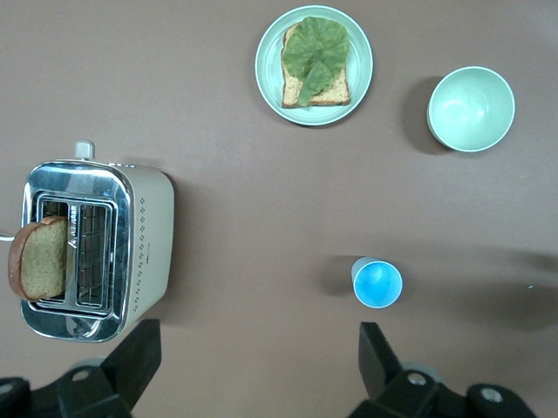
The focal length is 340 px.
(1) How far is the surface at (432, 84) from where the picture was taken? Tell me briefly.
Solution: The camera sees the surface at (432, 84) at a depth of 0.590 m.
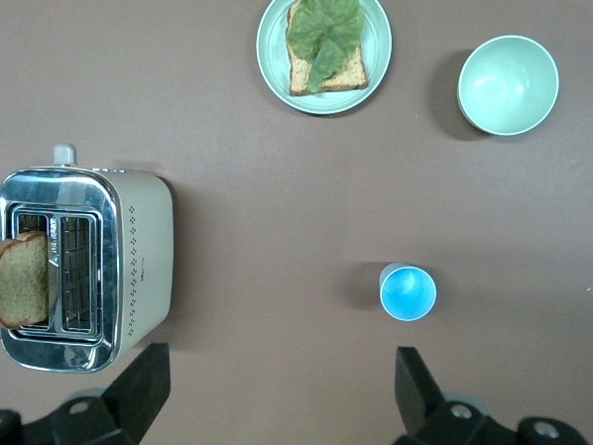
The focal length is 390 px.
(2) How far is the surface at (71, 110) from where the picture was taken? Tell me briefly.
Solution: The camera sees the surface at (71, 110) at a depth of 0.627 m.
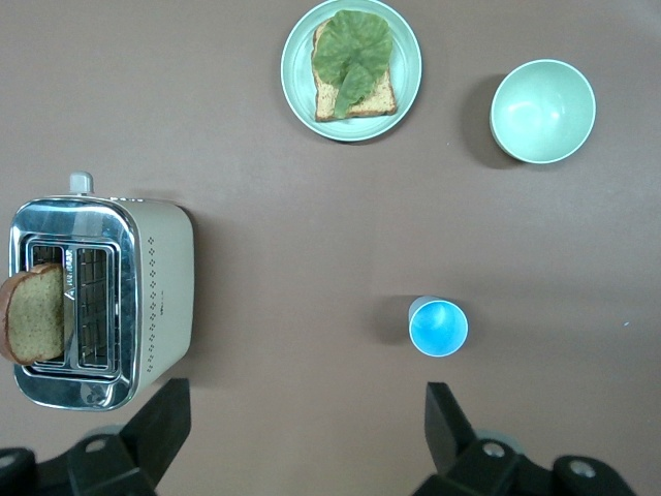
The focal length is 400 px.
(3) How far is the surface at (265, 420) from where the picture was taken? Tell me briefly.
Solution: The camera sees the surface at (265, 420) at a depth of 0.645 m.
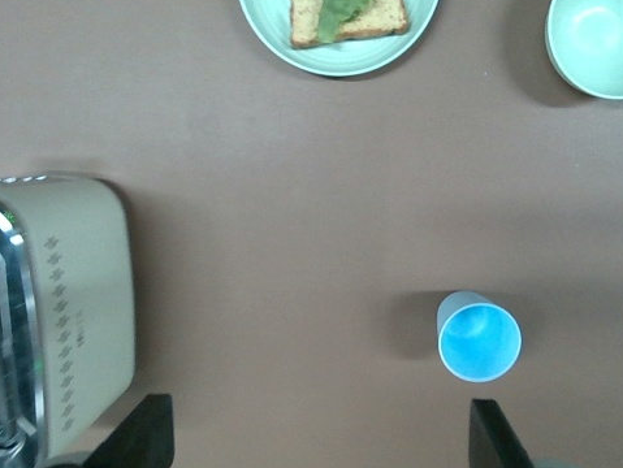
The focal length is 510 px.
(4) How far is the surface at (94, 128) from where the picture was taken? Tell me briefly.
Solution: The camera sees the surface at (94, 128) at a depth of 0.554 m.
